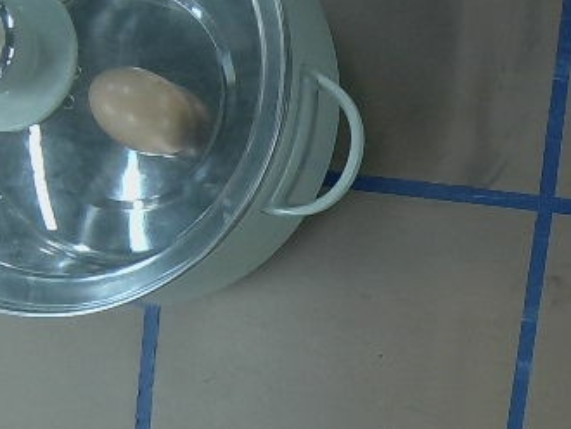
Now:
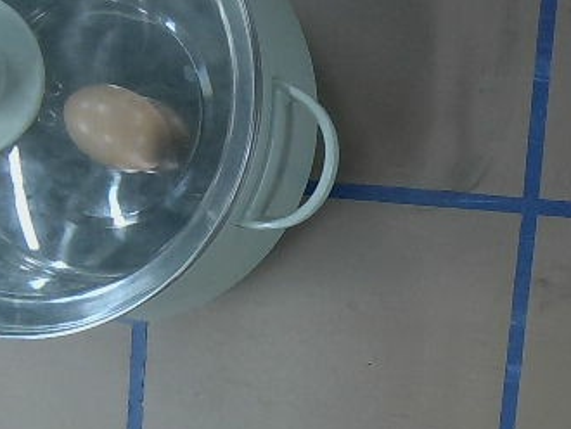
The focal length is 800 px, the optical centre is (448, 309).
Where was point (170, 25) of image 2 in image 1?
[196, 11]
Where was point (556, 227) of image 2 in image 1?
[570, 225]
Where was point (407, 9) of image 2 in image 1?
[430, 4]
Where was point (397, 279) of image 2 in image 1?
[410, 272]
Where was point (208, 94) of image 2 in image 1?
[232, 81]
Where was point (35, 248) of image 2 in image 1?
[53, 228]
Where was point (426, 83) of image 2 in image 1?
[446, 79]
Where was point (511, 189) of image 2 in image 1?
[527, 186]
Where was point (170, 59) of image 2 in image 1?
[195, 46]
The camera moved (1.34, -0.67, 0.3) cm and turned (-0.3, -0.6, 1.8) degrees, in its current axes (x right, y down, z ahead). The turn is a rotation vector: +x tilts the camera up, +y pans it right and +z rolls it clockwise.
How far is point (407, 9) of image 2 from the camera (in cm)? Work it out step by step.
Same point in image 1: (430, 4)
Lens distortion: small
With the camera's turn undone = (430, 4) rotated by (0.3, 0.6, -1.8) degrees = (429, 0)
Shift in x = 429 - 407 = 22 px
Pixels from centre = 429 - 448 = -19 px
Depth = (focal length * move right - pixels from centre * move ahead) / shift = (800 * 1.34 - (-19) * 0.3) / 22 = (1072 - (-5.7)) / 22 = 1077.7 / 22 = 49.0 cm
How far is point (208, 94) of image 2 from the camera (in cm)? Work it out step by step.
Same point in image 1: (232, 81)
Lens distortion: small
With the camera's turn undone = (232, 81) rotated by (0.3, 0.6, -1.8) degrees = (234, 84)
Shift in x = 234 - 208 = 26 px
Pixels from centre = 234 - 448 = -214 px
Depth = (focal length * move right - pixels from centre * move ahead) / shift = (800 * 1.34 - (-214) * 0.3) / 26 = (1072 - (-64.2)) / 26 = 1136.2 / 26 = 43.7 cm
